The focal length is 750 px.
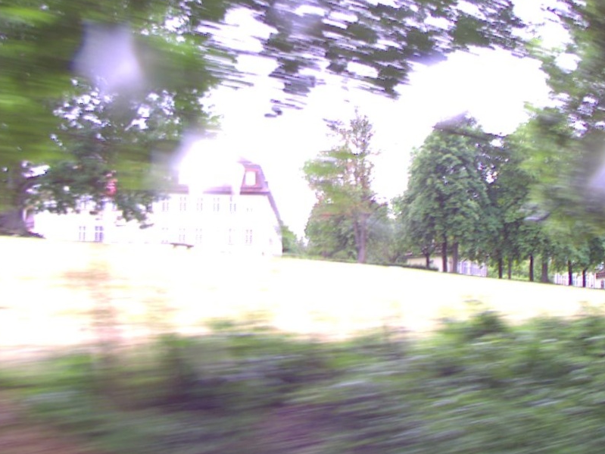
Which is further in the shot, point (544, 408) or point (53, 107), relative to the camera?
point (53, 107)

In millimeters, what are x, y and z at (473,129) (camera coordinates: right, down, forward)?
(1430, -776, 6349)

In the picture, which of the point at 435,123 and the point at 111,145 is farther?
the point at 111,145

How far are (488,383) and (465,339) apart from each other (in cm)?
173

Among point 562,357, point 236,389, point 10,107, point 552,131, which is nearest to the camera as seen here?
point 236,389

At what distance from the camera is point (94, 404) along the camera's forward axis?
18.6 feet

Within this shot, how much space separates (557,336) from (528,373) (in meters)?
1.38

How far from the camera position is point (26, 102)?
7.58 m

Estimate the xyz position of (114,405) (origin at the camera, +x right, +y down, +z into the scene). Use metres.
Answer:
(-1.52, 1.39, 6.02)

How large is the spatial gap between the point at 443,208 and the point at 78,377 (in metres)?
69.1

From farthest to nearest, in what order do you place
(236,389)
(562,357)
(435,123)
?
(562,357), (435,123), (236,389)

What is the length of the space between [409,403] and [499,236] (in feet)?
229

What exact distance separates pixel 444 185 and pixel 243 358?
220 ft

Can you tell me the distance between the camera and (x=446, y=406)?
728 centimetres

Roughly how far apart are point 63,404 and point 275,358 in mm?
2360

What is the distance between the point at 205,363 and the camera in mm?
6316

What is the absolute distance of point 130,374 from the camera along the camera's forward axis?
7041mm

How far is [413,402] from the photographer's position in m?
7.19

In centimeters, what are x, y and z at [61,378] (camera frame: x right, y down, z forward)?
(-198, 121, 614)

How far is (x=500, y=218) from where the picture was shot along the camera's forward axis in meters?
74.3

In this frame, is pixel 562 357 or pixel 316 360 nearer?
pixel 316 360

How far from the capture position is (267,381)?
6.90 meters

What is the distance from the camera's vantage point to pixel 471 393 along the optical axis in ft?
25.0
